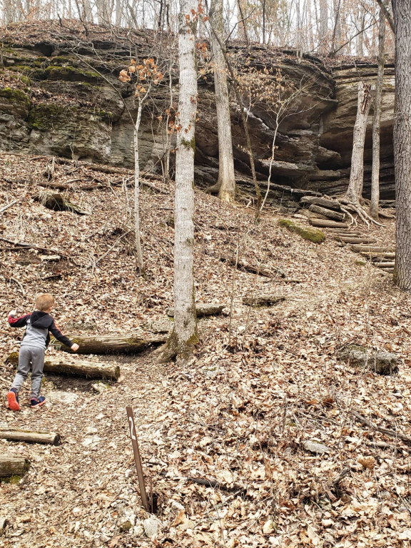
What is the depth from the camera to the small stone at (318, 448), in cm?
452.0
